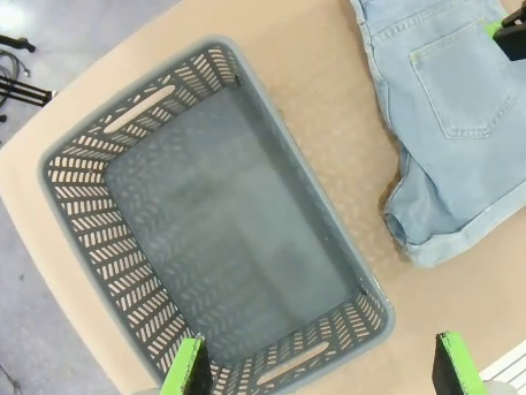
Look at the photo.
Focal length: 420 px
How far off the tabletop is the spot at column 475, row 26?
approx. 2.2 centimeters
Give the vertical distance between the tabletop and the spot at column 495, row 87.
approx. 1.6 centimeters
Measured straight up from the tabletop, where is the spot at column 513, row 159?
approx. 1.6 centimeters
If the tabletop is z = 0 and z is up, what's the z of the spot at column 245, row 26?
approx. 0.0 centimeters
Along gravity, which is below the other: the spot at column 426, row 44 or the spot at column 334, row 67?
the spot at column 334, row 67
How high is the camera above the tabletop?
approx. 46.6 centimeters
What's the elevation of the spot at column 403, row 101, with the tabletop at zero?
approx. 3.3 centimeters
